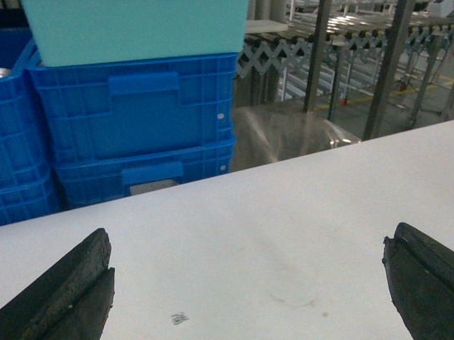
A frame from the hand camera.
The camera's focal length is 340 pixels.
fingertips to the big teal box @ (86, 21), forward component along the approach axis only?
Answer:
39.7cm
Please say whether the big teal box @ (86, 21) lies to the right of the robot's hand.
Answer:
No
